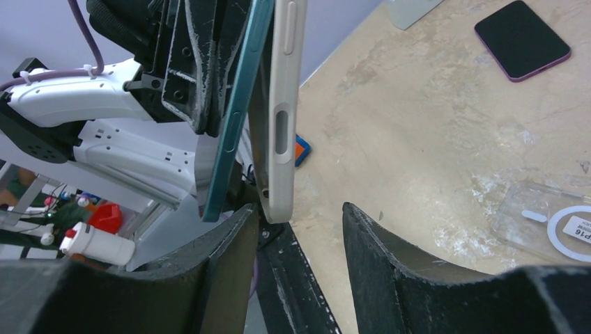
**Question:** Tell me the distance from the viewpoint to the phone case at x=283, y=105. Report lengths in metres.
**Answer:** 0.122

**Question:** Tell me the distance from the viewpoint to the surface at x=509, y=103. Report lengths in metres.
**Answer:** 0.406

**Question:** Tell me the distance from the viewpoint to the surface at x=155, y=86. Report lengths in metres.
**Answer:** 0.220

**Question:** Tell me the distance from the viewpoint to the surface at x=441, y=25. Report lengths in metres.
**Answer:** 0.554

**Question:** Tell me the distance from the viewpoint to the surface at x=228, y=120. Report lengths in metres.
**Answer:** 0.121

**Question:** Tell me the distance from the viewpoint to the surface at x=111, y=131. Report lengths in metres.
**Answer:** 0.470

